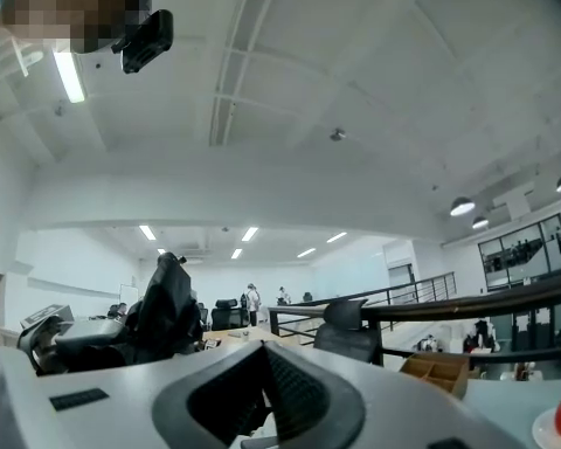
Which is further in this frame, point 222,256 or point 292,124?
point 222,256

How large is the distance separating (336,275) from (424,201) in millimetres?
3595

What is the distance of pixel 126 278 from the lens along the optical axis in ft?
14.116

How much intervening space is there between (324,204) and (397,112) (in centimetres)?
196.3

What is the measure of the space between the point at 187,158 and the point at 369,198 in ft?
11.126

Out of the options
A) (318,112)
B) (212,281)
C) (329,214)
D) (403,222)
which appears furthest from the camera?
(212,281)

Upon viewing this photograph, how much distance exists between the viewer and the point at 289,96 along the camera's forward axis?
2.167m

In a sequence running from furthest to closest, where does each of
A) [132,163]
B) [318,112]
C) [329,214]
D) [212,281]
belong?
[212,281]
[329,214]
[318,112]
[132,163]

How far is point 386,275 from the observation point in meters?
4.491

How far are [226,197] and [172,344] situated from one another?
2.274 meters

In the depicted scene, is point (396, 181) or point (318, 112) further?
point (396, 181)

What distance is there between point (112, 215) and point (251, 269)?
425.7 cm

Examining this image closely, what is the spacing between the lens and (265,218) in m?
2.429

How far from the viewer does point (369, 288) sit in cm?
464.8

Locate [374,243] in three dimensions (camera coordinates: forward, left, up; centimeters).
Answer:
(499.2, -283.8, -51.2)

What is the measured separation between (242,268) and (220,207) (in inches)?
143.48

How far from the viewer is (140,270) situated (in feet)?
15.912

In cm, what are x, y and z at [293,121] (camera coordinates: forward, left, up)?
(254.6, -21.7, 156.8)

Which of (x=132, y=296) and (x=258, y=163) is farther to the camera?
(x=132, y=296)

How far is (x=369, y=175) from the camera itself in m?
3.749

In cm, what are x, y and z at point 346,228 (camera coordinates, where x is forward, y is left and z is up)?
(299.4, -114.7, -5.2)

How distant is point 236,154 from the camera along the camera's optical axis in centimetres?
259.0

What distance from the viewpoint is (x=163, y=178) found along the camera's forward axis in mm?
2040
